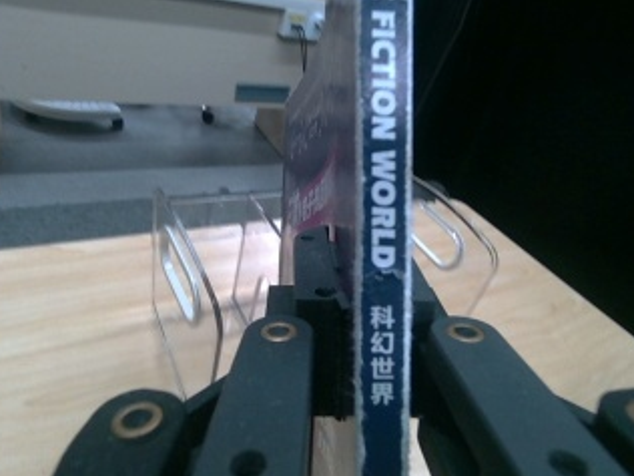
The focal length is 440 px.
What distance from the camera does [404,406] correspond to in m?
0.06

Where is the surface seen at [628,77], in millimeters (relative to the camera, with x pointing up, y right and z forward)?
(430, 834, 1193)

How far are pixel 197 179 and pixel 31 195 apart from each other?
609 mm

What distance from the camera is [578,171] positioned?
52.18 inches

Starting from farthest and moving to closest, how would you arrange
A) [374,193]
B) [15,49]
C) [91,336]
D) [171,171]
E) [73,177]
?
[171,171] → [73,177] → [15,49] → [91,336] → [374,193]

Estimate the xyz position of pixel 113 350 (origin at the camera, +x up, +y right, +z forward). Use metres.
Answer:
(-0.095, -0.172, 0.360)

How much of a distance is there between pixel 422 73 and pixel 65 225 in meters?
1.36

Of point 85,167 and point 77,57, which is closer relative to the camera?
point 77,57

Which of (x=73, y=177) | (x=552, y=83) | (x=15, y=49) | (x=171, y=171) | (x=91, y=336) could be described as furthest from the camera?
(x=171, y=171)

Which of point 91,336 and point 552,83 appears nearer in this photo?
point 91,336

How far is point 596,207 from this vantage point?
4.203ft

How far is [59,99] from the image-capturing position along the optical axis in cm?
134.3

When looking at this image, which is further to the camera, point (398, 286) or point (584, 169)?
point (584, 169)

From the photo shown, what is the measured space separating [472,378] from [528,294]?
22.87 inches

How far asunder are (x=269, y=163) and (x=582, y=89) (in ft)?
4.17

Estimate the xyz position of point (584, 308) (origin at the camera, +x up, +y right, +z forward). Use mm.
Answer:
(-93, 355, 589)

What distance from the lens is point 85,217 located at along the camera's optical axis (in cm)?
144.7

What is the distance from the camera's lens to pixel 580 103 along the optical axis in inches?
51.74

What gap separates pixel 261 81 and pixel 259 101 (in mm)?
83

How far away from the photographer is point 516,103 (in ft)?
5.01

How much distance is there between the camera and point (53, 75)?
1295 mm

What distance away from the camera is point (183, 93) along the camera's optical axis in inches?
60.88

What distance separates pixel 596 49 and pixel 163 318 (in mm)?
1424
